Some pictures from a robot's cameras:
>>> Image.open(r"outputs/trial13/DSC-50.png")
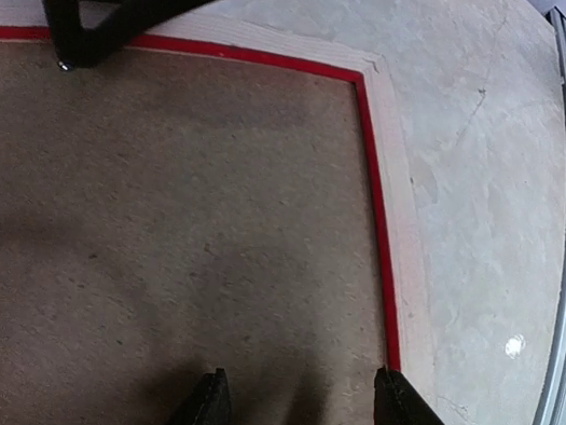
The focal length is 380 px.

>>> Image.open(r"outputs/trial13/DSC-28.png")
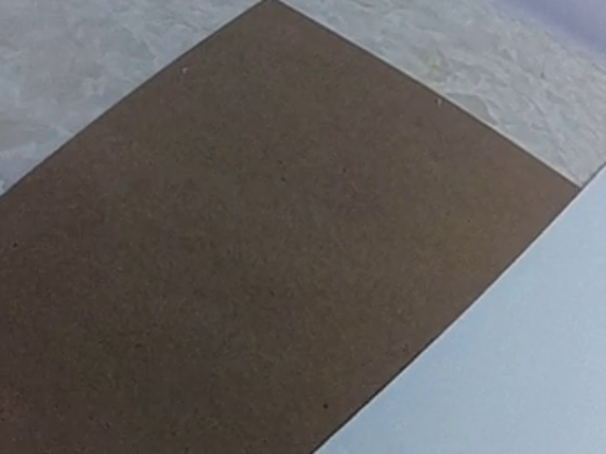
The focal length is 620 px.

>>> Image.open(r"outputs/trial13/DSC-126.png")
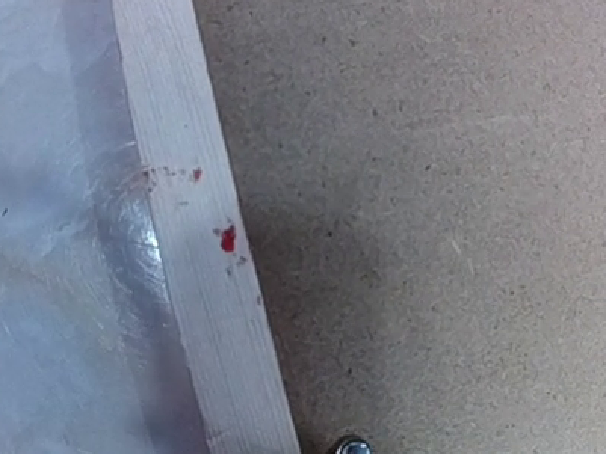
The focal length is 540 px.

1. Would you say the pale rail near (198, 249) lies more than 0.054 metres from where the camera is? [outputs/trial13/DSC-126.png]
yes
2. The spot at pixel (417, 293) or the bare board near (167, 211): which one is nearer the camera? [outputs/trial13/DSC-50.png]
the bare board near (167, 211)
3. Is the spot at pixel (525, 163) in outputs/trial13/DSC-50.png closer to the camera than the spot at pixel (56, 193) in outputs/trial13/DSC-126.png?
no
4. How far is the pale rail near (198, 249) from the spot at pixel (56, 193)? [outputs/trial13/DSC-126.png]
0.039 metres
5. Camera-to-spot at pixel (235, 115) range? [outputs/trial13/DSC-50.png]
0.135 metres
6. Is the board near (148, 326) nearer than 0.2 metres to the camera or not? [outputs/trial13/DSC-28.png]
no
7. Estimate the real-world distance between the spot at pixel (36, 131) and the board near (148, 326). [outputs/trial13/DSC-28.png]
0.121 metres
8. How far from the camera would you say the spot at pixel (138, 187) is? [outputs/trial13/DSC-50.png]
0.114 metres
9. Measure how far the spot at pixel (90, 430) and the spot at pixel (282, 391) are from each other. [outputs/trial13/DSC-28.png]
0.078 metres
